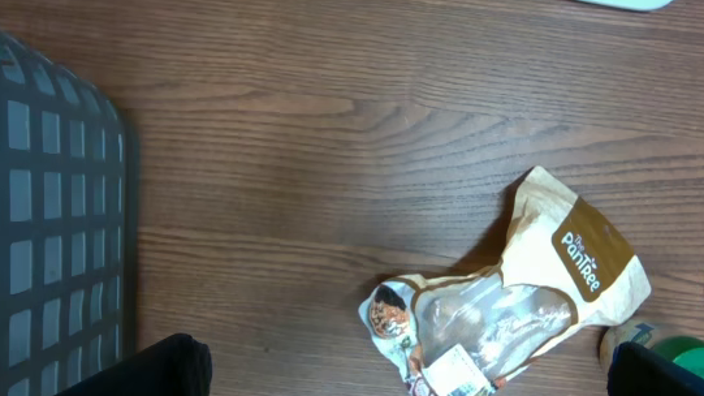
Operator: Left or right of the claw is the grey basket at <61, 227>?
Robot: left
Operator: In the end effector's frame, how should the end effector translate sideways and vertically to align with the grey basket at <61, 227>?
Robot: left: 19.7 centimeters, down: 4.1 centimeters
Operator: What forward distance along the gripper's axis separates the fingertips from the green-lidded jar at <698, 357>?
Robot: 14.9 centimeters
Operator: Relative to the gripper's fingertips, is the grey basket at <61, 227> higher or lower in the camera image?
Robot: higher
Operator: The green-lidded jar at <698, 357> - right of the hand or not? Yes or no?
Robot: yes
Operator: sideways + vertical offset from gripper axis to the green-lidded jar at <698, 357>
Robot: right: 20.6 centimeters, down: 15.0 centimeters
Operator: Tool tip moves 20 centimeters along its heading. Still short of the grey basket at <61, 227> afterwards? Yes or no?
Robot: no
